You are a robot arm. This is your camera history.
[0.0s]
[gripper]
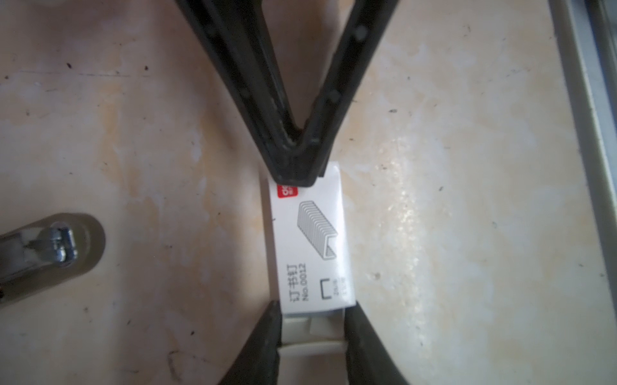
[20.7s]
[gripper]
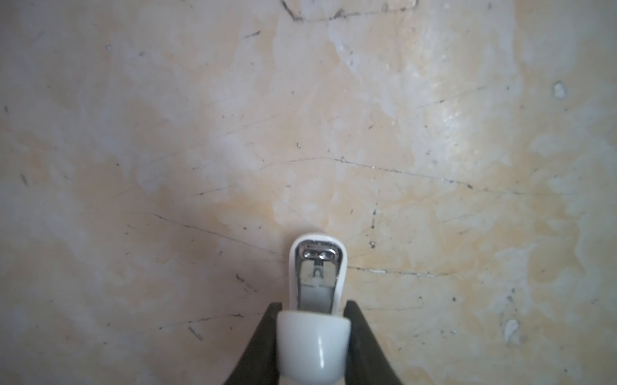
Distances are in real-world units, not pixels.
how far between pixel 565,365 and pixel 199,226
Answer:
239 millimetres
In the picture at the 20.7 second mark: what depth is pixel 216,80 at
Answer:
102 millimetres
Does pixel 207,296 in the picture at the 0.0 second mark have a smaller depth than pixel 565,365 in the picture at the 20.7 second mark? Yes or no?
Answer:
yes
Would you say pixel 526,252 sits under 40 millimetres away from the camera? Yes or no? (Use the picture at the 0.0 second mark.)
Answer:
no
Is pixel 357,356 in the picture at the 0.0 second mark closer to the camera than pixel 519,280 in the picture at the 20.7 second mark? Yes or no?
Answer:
yes
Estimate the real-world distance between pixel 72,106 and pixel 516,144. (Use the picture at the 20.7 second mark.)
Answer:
217 millimetres
